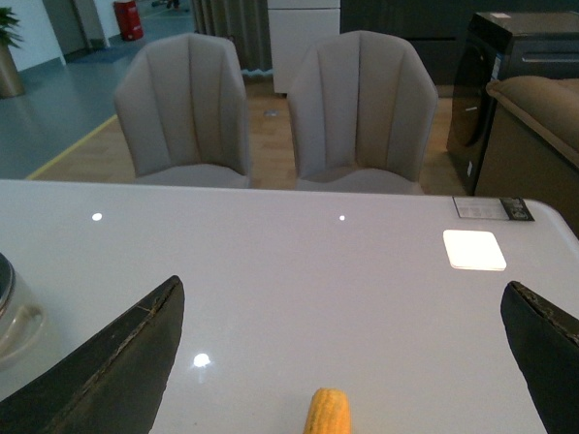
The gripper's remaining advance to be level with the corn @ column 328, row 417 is 13.3 centimeters.
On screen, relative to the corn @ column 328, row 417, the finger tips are higher.
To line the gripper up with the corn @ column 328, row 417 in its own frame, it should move 0.8 centimeters to the right and 27.6 centimeters down.
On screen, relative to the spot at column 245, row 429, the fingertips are higher.
